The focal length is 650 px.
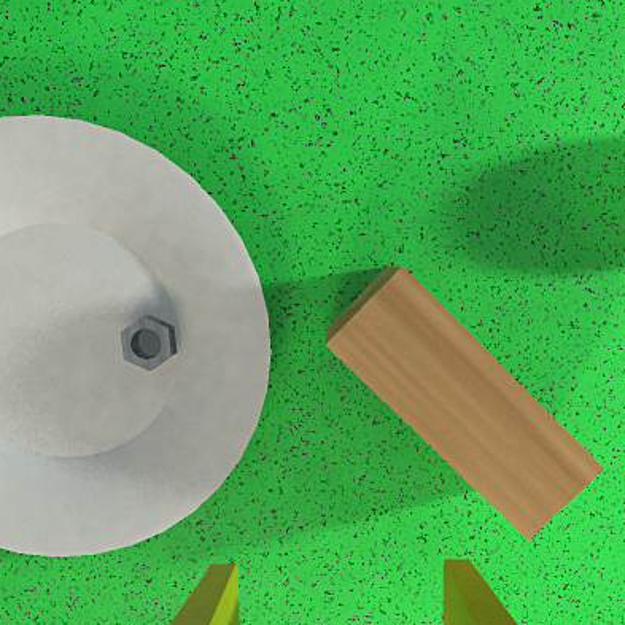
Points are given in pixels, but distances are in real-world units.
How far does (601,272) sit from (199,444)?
152mm

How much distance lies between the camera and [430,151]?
0.735 ft

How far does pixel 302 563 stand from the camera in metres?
0.235

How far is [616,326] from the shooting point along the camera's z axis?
0.226m

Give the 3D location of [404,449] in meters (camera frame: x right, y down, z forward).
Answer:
(0.034, 0.050, 0.231)

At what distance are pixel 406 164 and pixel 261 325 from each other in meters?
0.074

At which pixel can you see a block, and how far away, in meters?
(460, 401), 0.182 meters

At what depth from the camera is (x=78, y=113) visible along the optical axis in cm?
22.6

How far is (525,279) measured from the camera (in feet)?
0.742

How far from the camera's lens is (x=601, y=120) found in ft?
0.728

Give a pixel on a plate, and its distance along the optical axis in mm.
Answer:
(43, 345), 228 mm

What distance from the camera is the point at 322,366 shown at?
0.230m

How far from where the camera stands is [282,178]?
8.90 inches

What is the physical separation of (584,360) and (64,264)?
18.5 cm

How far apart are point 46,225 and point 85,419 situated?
0.222 feet

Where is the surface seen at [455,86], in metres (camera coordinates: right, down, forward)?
(0.048, -0.075, 0.223)

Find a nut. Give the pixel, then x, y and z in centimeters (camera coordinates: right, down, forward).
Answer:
[134, 349], at (-6.0, 1.3, 22.1)
